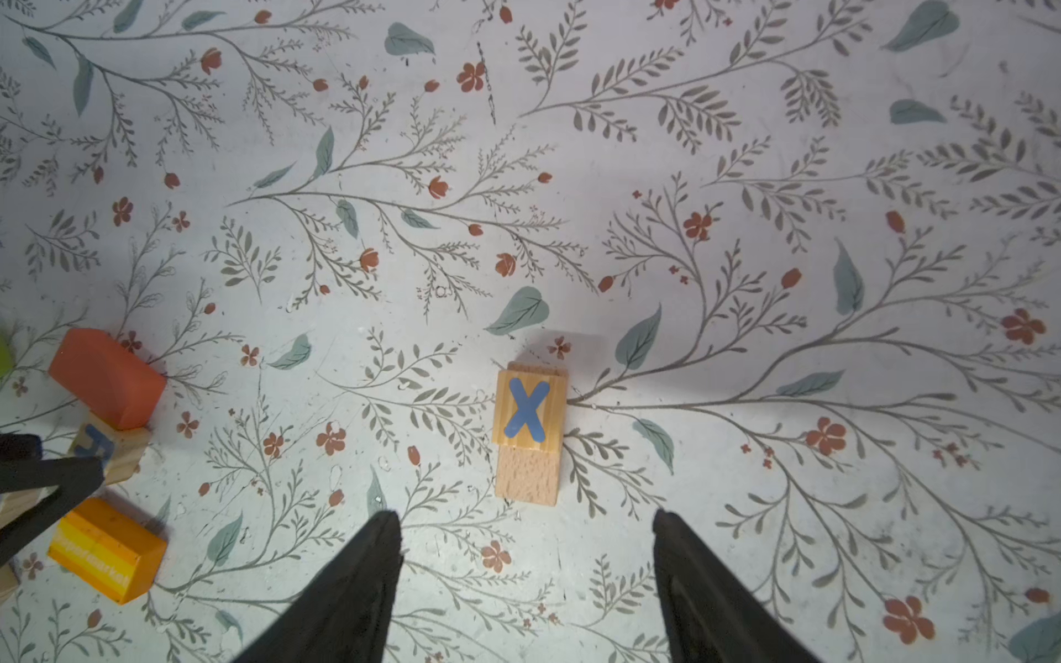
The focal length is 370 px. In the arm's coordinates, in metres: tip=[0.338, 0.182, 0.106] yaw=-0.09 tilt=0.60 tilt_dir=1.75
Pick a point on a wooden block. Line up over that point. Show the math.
Wooden block: at (528, 471)
Where the gripper would land: (552, 460)
Offset right in the picture ~ -0.011 m
Offset up in the picture ~ -0.004 m
Picture right, in the arm's axes = (cos(yaw), sin(yaw)) = (cos(-0.09), sin(-0.09)) = (0.996, -0.090)
Picture up, in the arm's axes = (-sin(yaw), cos(yaw)) = (0.090, 0.996)
Move = offset right * picture right + offset up * picture up = -0.011 * (0.996, -0.090) + (-0.004) * (0.090, 0.996) = (-0.011, -0.003) m
Goal = tip + move = (0.338, 0.182) + (-0.011, -0.003) = (0.327, 0.179) m
Length of the move = sqrt((-0.011)**2 + (-0.003)**2) = 0.011 m
Lined up to begin with (within 0.02 m)? 0.011 < 0.02, so yes
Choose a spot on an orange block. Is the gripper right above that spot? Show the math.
Orange block: at (97, 369)
Where the gripper would land: (552, 460)
Offset right in the picture ~ -0.260 m
Offset up in the picture ~ 0.040 m
Picture right, in the arm's axes = (cos(yaw), sin(yaw)) = (cos(-0.09), sin(-0.09)) = (0.996, -0.090)
Picture up, in the arm's axes = (-sin(yaw), cos(yaw)) = (0.090, 0.996)
Move = offset right * picture right + offset up * picture up = -0.260 * (0.996, -0.090) + 0.040 * (0.090, 0.996) = (-0.255, 0.063) m
Goal = tip + move = (0.338, 0.182) + (-0.255, 0.063) = (0.083, 0.245) m
Length of the move = sqrt((-0.255)**2 + 0.063**2) = 0.263 m
Lined up (within 0.02 m)? 0.263 >= 0.02, so no
